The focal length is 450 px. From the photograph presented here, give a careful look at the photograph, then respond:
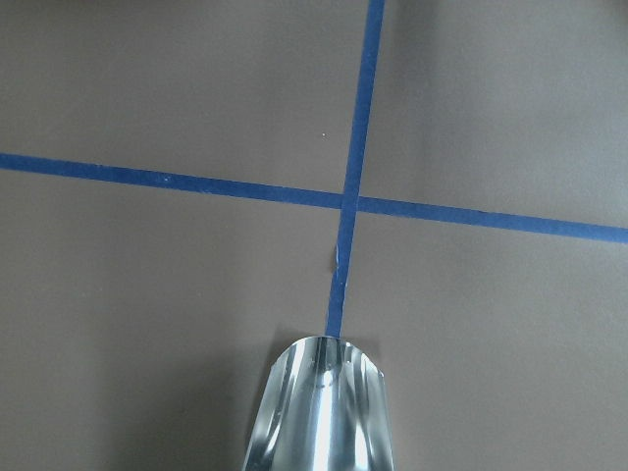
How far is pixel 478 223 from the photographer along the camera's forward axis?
0.989 feet

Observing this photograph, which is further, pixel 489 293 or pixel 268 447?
pixel 489 293

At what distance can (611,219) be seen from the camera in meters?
0.30

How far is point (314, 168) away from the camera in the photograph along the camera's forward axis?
0.968 ft

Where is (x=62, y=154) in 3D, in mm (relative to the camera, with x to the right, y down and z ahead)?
(-161, -51, 289)

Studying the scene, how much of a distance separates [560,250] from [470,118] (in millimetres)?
108

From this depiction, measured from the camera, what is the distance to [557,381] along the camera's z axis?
311 millimetres

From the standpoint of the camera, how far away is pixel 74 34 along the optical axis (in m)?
0.28

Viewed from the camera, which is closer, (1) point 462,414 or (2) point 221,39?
(2) point 221,39

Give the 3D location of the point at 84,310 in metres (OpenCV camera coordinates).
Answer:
(-0.150, 0.050, 0.295)

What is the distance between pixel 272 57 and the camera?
29.0cm

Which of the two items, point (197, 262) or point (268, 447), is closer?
point (268, 447)

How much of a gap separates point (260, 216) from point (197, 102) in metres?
0.08

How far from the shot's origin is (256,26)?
28.8cm

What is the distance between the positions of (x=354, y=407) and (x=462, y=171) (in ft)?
0.55

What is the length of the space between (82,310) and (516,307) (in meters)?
0.29

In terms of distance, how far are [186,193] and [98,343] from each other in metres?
0.12

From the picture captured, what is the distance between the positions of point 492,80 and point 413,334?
0.17 metres

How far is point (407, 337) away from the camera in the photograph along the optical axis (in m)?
0.30

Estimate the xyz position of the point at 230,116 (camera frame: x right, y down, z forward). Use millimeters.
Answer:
(-55, -76, 291)

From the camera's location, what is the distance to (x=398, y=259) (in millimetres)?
301
